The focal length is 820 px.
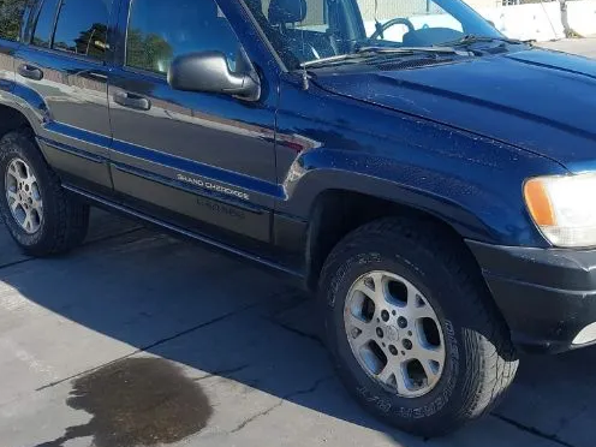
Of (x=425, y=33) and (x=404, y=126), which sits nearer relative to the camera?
(x=404, y=126)

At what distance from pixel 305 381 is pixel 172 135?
1.37m

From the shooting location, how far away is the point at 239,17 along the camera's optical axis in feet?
12.4

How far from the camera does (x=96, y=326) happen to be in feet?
15.1

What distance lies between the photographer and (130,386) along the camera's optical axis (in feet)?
12.9

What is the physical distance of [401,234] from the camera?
3184 millimetres

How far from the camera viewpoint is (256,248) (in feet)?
12.9

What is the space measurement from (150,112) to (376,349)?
5.55 feet

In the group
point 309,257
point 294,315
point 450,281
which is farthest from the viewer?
point 294,315

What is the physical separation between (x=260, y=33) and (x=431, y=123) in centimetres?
103

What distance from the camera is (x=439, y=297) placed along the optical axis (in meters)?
3.10

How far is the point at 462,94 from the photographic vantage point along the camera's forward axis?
3305 millimetres

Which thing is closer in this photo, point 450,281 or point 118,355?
point 450,281

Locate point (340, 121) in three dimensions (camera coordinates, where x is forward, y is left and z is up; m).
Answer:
(3.32, -0.17, 0.41)

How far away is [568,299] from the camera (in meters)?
2.83

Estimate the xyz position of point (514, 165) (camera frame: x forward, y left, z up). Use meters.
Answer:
(2.87, -0.76, 0.20)

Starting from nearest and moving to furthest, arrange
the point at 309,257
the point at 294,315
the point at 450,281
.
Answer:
1. the point at 450,281
2. the point at 309,257
3. the point at 294,315

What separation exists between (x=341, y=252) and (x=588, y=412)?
4.12 feet

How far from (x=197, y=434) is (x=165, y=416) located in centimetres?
22

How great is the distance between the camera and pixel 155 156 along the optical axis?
4.28 m

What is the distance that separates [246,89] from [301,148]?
39 centimetres

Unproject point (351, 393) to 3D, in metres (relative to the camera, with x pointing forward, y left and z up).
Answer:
(3.62, -0.23, -0.73)
